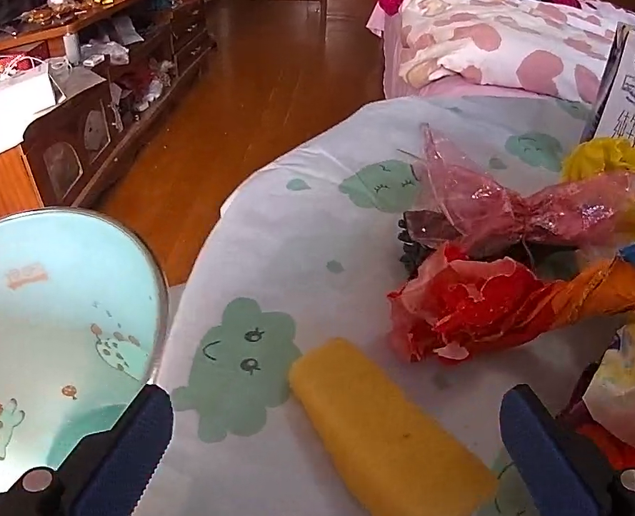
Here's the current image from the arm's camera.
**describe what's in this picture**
Two dark gripper fingers reach over a table with a cloud-print cover holding a yellow block and crumpled colorful wrappers, with a round pale-green surface at left and a wooden cabinet and a bed behind.

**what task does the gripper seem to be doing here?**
possibly picking items off the table

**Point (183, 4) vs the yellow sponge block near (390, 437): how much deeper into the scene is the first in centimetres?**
146.2 centimeters

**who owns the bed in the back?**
Can't tell who owns the bed from a photo.

